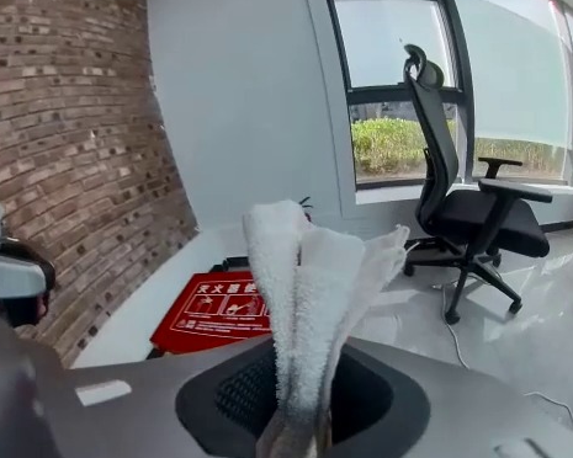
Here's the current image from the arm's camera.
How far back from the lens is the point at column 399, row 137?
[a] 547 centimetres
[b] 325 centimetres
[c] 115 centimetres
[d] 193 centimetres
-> c
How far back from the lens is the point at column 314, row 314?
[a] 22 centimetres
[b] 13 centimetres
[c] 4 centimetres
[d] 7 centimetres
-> d
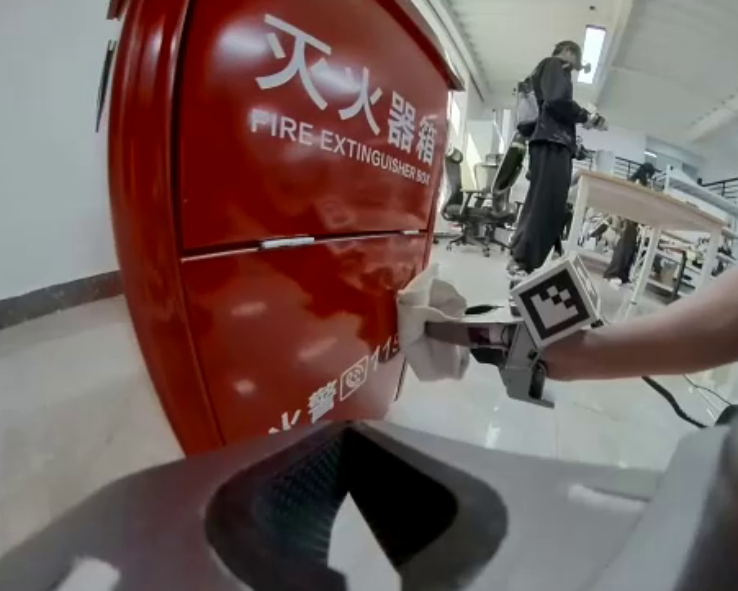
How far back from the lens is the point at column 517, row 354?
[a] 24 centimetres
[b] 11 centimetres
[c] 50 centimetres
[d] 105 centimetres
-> a
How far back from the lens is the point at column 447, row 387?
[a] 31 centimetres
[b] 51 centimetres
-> b
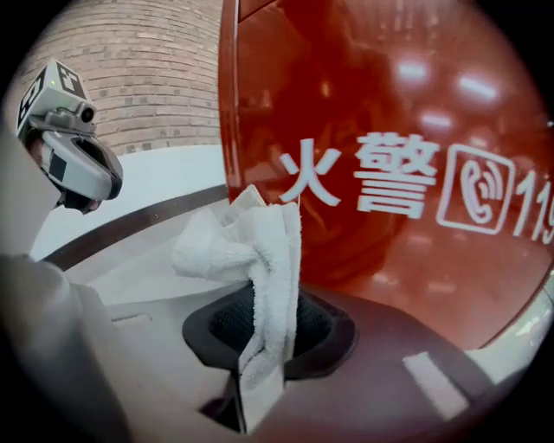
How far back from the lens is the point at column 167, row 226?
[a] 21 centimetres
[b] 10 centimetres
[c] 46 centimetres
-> c
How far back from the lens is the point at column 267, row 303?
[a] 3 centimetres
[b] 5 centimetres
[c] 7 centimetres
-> c
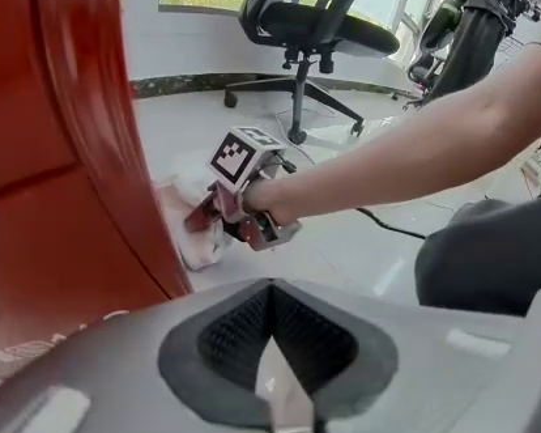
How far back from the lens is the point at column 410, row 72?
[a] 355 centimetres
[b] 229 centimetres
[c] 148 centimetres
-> c
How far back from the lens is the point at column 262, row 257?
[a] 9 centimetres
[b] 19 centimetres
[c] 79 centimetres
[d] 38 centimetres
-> d
